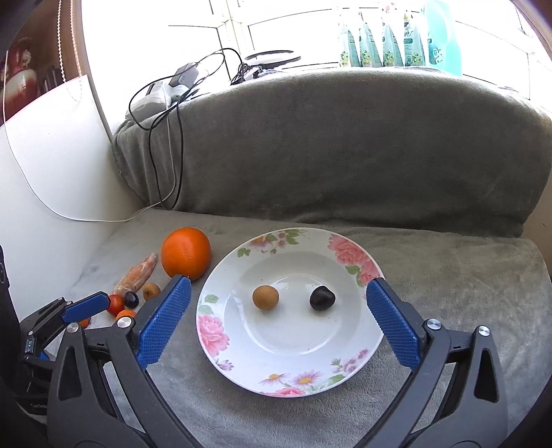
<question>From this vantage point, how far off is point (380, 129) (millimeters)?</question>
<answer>199mm.</answer>
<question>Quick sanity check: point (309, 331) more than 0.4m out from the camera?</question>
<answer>No.</answer>
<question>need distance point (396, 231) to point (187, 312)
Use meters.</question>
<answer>0.277m.</answer>
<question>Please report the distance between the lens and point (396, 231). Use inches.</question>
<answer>9.6in.</answer>
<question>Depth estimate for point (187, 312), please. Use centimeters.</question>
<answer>21.7cm.</answer>
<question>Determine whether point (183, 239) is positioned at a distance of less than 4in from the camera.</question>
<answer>No.</answer>
